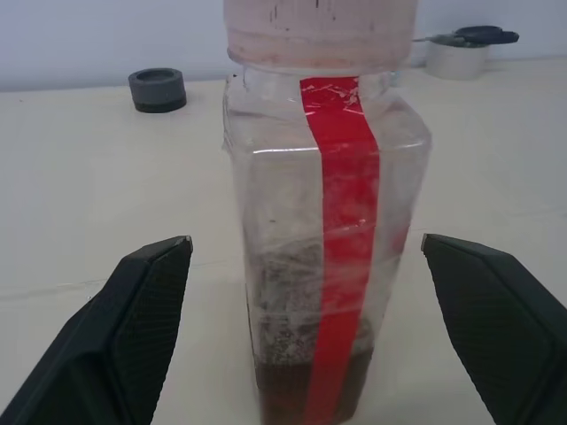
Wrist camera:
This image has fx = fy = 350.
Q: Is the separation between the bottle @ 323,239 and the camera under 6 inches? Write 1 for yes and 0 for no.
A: 1
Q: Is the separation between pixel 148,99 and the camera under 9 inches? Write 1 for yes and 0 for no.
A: 0
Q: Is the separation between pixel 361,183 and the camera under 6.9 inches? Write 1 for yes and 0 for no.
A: 1
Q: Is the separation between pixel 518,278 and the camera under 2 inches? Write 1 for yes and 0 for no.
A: 0
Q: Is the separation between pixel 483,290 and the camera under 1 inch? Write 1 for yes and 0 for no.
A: 0
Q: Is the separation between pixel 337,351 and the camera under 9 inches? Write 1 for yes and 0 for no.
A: 1
